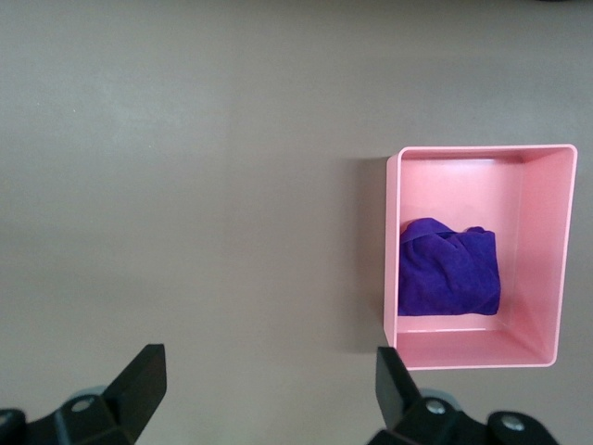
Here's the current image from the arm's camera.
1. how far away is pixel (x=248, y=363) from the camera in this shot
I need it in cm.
62.8cm
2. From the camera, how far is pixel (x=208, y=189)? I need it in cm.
57.8cm
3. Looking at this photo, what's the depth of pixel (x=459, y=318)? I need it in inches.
24.2in
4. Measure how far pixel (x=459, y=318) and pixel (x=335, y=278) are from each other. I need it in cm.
22.5cm
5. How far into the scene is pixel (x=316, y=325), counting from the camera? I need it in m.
0.616m
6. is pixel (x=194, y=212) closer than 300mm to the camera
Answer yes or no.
no
